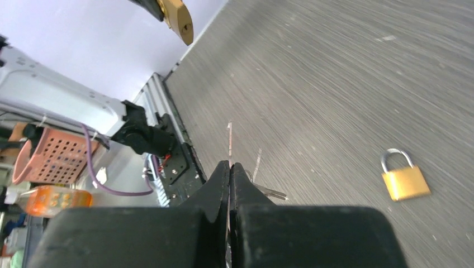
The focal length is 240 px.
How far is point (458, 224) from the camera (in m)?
0.236
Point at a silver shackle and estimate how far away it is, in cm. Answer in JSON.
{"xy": [392, 151], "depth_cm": 29.0}
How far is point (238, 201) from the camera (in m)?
0.084
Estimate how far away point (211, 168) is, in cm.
48.2
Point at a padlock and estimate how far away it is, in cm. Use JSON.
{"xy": [405, 182], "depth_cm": 26.2}
